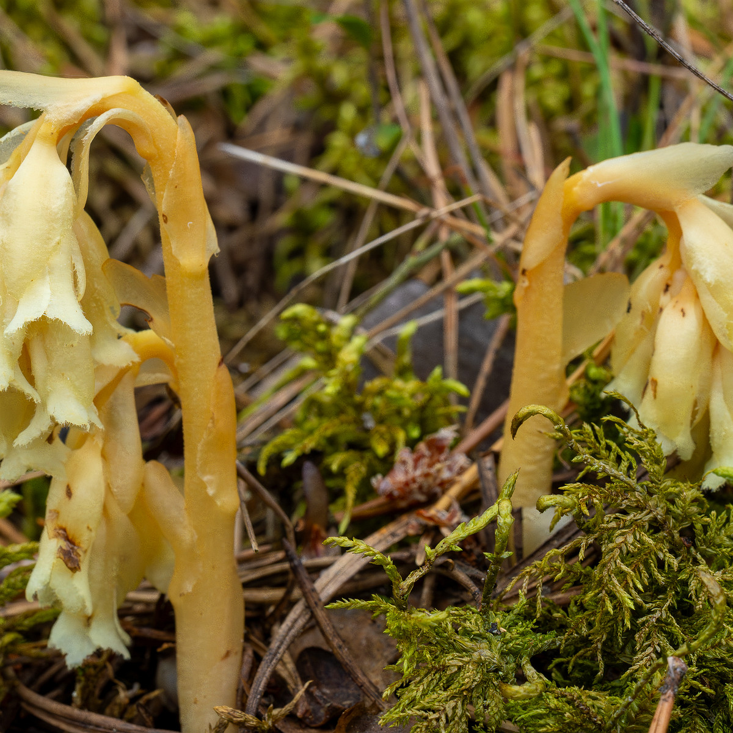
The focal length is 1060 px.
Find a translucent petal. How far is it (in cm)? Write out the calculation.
Pixel: (678, 372)
Endpoints: (668, 453), (689, 280)
Span in pixels = sqrt((689 - 668)**2 + (453 - 280)**2) = 174 px
True span ~ 1.1 cm
Depth = focal length * true span / span in pixels = 1060 * 1.1 / 174 = 6.7 cm
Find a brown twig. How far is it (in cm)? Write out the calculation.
Pixel: (326, 594)
Endpoints: (247, 710), (407, 514)
Span in pixels = sqrt((407 - 247)**2 + (710 - 514)**2) = 253 px
True span ~ 1.9 cm
Depth = focal length * true span / span in pixels = 1060 * 1.9 / 253 = 8.0 cm
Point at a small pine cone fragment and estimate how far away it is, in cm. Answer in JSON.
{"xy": [422, 470], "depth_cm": 8.4}
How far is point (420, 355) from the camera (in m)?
0.102
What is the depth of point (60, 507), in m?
0.068
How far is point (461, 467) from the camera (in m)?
0.085
